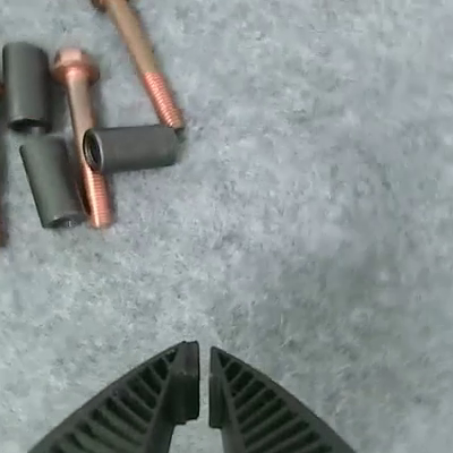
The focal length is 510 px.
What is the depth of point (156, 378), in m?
0.12
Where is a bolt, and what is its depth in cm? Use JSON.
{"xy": [80, 125], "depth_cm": 21.3}
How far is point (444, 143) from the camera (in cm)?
24.7
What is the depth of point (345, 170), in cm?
23.6
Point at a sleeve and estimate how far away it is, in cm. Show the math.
Pixel: (130, 147)
Endpoints: (84, 152), (179, 145)
Apparent span = sqrt((179 - 84)^2 + (152 - 145)^2) = 95 px
Physical span ≈ 3.9 cm
Depth = focal length * physical span / apparent span = 510 * 3.9 / 95 = 20.9 cm
